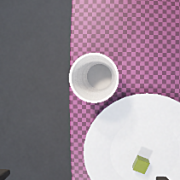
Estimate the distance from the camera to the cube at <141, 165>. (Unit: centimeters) ~45.4 cm
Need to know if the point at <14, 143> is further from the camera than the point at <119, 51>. Yes
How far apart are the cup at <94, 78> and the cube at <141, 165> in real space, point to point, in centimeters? ~19.2 cm
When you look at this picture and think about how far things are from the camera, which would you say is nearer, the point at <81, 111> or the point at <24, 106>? The point at <81, 111>
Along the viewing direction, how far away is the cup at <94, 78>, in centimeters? ~47.8 cm
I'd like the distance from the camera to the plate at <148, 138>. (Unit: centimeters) ~47.3 cm
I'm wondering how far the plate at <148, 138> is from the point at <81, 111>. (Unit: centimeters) ~14.4 cm
